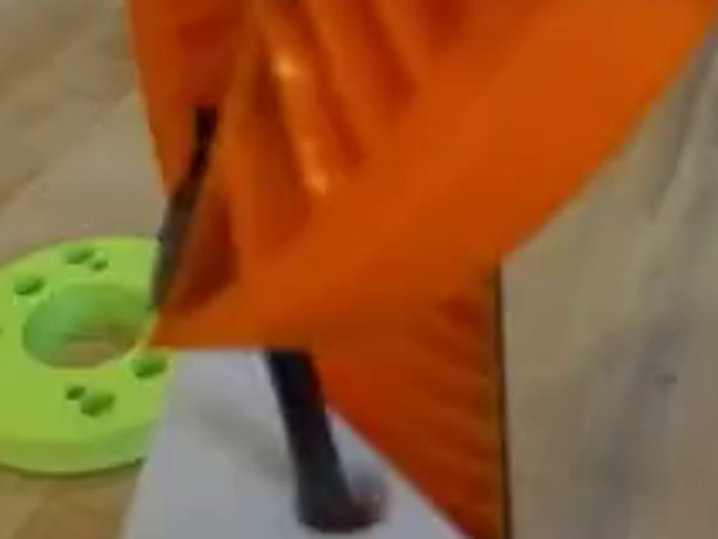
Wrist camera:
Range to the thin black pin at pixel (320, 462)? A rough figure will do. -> I'd estimate 116 mm.
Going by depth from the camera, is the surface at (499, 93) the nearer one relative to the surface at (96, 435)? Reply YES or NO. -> YES
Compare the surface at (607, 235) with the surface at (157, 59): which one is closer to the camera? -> The surface at (157, 59) is closest.
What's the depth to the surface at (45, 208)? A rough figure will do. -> I'd estimate 470 mm.
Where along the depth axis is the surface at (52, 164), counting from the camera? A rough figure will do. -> Maybe 490 mm.
